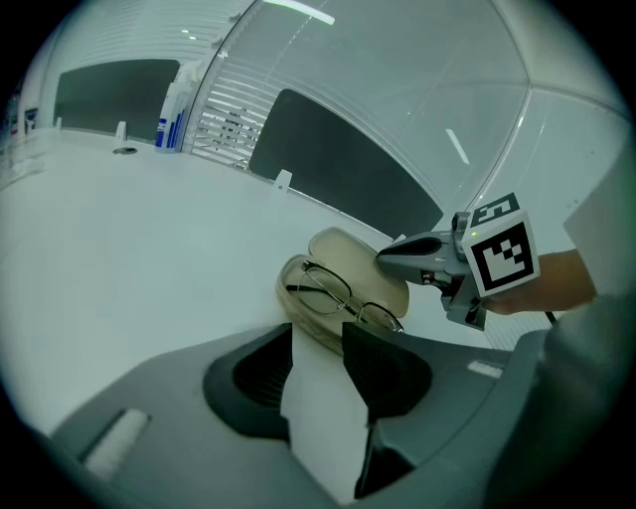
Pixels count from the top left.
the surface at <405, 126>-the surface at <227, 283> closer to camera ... surface at <227, 283>
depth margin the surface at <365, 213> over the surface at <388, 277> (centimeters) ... 30.4
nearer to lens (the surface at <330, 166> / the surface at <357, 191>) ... surface at <330, 166>
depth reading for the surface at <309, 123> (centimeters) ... 31.2
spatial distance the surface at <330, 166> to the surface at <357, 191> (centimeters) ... 11.9
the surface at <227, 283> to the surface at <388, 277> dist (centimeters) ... 20.3
